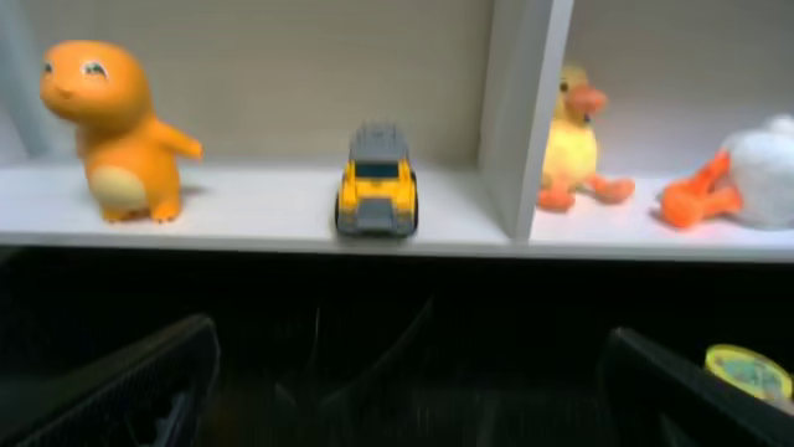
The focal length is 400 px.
If the orange plush drifted to the right in the image and the white duck @ column 740, row 186 didn't move, would the two get closer horizontally?
Yes.
Would shoving the orange plush rightward bring it closer to the middle of the picture?
Yes.
Which of the orange plush or the yellow truck leaves more empty space between itself and the bottom of the image?
The orange plush.
Looking from the camera, on which side of the yellow duck @ column 572, row 147 would you fail to find the yellow truck, left or right?
Right.
In image terms, which way, left or right, should the gripper shift to go from the yellow truck over to the yellow duck @ column 572, row 147?
Right.
Pushing the white duck @ column 740, row 186 from its left side in the image, would it travel toward the middle or the edge of the photo?
The edge.
